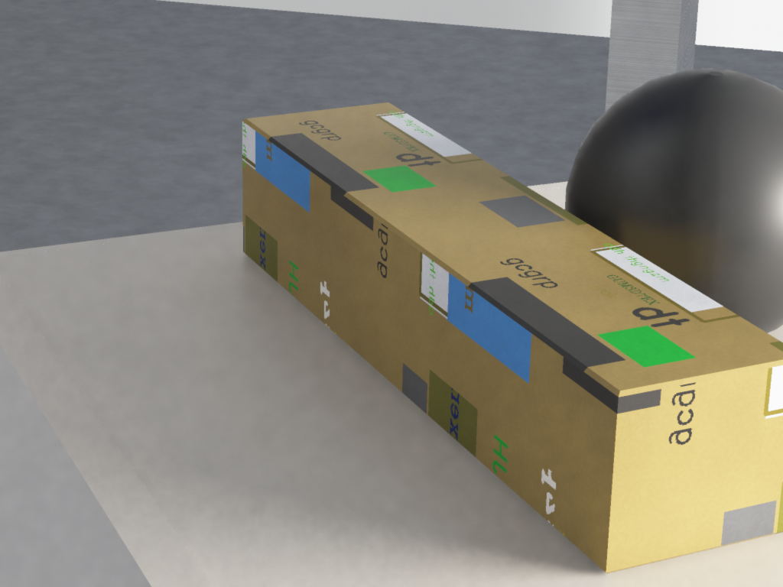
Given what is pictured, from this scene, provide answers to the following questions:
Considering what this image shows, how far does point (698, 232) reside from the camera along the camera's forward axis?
437 mm

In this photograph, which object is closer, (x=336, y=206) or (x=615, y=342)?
(x=615, y=342)

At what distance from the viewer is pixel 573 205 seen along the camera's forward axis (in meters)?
0.461

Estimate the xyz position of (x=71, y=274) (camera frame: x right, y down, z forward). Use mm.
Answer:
(-84, -5, 512)

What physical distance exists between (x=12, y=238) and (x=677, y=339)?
133.33 inches

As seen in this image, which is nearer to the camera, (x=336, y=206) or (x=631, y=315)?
(x=631, y=315)

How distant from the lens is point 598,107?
4577 mm

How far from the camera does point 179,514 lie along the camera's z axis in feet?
1.284

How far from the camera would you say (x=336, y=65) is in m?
4.873

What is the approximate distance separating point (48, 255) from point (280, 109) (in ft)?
13.138

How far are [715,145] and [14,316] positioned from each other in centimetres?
17.6

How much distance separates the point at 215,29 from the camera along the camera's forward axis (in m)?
5.181

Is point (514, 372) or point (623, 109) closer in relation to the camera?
point (514, 372)

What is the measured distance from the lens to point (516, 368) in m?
0.393

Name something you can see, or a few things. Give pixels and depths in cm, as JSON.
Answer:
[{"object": "ball", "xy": [693, 185], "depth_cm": 43.7}]

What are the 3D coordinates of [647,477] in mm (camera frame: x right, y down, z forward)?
(48, 35, 368)

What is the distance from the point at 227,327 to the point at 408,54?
14.913 feet

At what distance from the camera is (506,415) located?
1.313 ft
